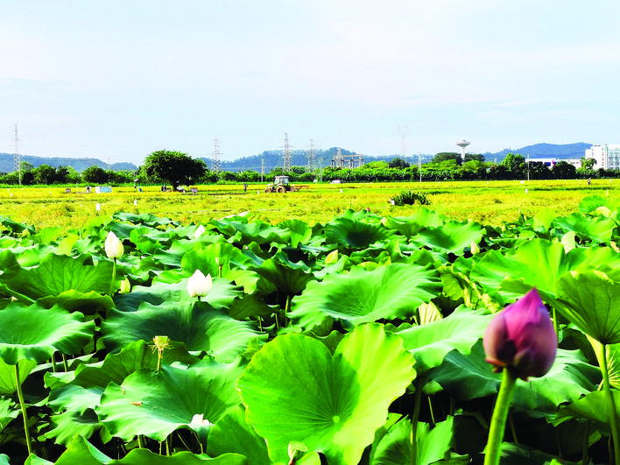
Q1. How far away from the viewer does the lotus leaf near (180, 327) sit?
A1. 7.6ft

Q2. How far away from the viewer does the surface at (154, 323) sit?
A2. 7.6ft

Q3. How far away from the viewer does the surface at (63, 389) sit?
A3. 6.5ft

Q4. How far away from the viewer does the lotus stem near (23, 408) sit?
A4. 6.2ft

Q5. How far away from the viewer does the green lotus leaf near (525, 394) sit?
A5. 5.8ft

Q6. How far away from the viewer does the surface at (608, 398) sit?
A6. 5.3ft

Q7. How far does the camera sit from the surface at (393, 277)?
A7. 7.9ft

